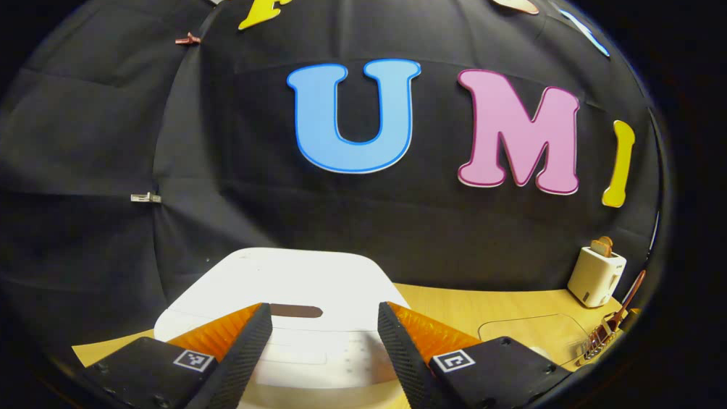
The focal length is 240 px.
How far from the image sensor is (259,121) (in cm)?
54.6

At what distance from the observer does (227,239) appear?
657 mm

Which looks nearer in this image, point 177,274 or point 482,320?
point 482,320

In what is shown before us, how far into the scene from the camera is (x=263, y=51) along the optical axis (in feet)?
1.608

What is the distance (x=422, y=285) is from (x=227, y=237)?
0.633 m

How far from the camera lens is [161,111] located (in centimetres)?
49.1

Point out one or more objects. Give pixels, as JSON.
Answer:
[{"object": "toaster", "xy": [596, 274]}, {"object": "white rice cooker", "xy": [290, 284]}]

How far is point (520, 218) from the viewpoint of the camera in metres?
0.484

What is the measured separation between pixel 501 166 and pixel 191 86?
0.988 metres

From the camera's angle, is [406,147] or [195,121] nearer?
[406,147]

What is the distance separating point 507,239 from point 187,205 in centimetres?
94.7

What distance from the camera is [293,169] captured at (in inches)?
22.23

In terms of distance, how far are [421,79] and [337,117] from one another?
0.724ft

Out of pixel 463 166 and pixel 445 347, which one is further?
pixel 463 166

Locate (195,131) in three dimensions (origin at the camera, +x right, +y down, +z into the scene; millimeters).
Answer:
(-544, -282, 585)

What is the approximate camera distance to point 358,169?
0.522m

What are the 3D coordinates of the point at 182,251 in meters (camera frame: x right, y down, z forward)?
(-0.585, 0.182, 0.574)

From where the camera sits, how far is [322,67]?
18.63 inches
